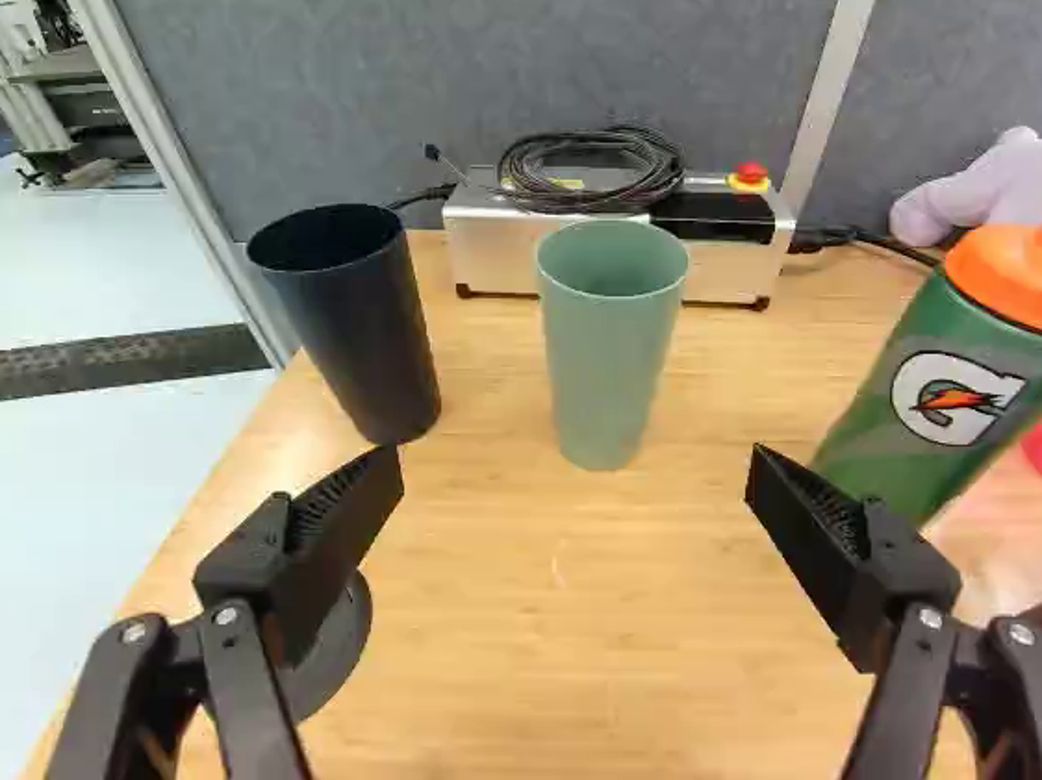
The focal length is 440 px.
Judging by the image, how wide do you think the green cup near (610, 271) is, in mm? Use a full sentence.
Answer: The breadth of the green cup near (610, 271) is about 71 millimeters.
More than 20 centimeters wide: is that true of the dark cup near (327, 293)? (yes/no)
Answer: No
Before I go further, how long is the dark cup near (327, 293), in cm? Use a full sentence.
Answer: The longest visible dimension of the dark cup near (327, 293) is 17.5 centimeters.
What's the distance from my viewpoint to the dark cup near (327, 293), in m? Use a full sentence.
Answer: The range from the camera to the dark cup near (327, 293) is 0.245 meters.
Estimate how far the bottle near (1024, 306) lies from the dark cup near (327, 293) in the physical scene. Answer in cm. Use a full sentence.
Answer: The dark cup near (327, 293) and the bottle near (1024, 306) are 33.0 centimeters apart.
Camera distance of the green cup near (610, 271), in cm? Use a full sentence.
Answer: The camera sees the green cup near (610, 271) at a depth of 30.8 centimeters.
